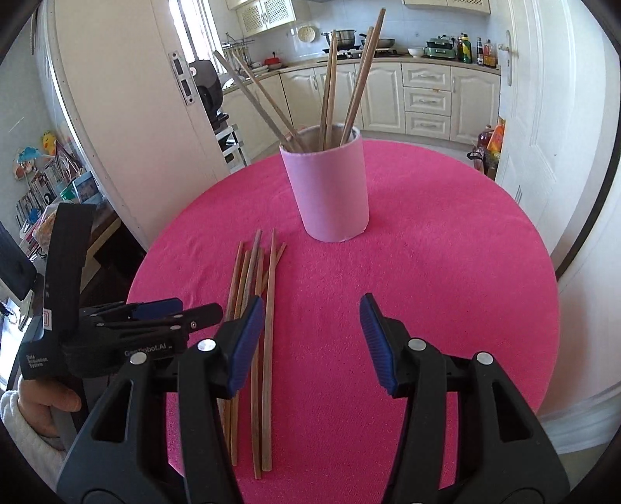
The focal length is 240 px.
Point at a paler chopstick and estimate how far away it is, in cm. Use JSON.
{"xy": [266, 404], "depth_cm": 14.9}
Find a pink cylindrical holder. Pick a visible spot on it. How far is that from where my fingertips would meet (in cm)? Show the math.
Where the fingertips would meet: pixel (314, 305), depth ~ 12.9 cm
Pink cylindrical holder: pixel (328, 181), depth ~ 20.8 cm
Forward = object depth - fingertip depth = 20.8 - 12.9 = 7.9 cm
Right of the fingertips ~ 1.4 cm
Down from the fingertips ~ -8.8 cm
Total distance = sqrt(forward**2 + right**2 + down**2) = sqrt(7.9**2 + 1.4**2 + (-8.8)**2) = 11.9 cm
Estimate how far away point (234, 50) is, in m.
1.939
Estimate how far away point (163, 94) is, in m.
0.353
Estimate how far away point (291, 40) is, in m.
2.028
